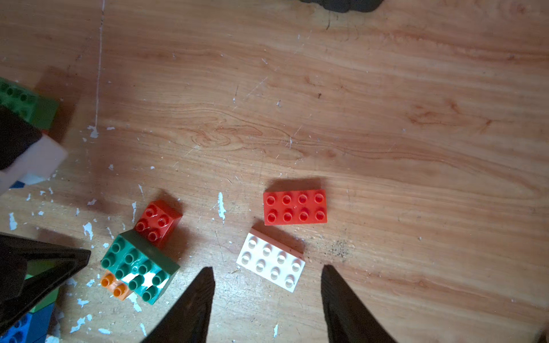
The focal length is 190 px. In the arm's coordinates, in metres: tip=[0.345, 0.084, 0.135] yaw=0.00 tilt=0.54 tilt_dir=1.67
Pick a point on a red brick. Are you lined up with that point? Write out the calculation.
Red brick: pixel (294, 207)
Where the gripper would land: (276, 225)
Gap right in the picture ≈ 0.019 m
Gap up in the picture ≈ 0.021 m
Picture right, in the arm's axes = (cos(yaw), sin(yaw)) = (cos(0.00), sin(0.00)) = (1.000, 0.000)
Picture up, in the arm's axes = (-sin(yaw), cos(yaw)) = (0.000, 1.000)
Move = gap right × picture right + gap up × picture up = 0.019 × (1.000, 0.000) + 0.021 × (0.000, 1.000) = (0.019, 0.021) m
Goal = tip + move = (0.345, 0.084) + (0.019, 0.021) = (0.364, 0.105) m
Length of the move = √(0.019² + 0.021²) = 0.028 m
Lined up (within 0.02 m)? 0.028 ≥ 0.02, so no
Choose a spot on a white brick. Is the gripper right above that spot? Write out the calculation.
White brick: pixel (279, 262)
Where the gripper would land: (276, 225)
Gap right in the picture ≈ 0.004 m
Gap up in the picture ≈ -0.030 m
Picture right, in the arm's axes = (cos(yaw), sin(yaw)) = (cos(0.00), sin(0.00)) = (1.000, 0.000)
Picture up, in the arm's axes = (-sin(yaw), cos(yaw)) = (0.000, 1.000)
Move = gap right × picture right + gap up × picture up = 0.004 × (1.000, 0.000) + (-0.030) × (0.000, 1.000) = (0.004, -0.030) m
Goal = tip + move = (0.345, 0.084) + (0.004, -0.030) = (0.349, 0.054) m
Length of the move = √(0.004² + (-0.030)²) = 0.030 m
Lined up (within 0.02 m)? 0.030 ≥ 0.02, so no
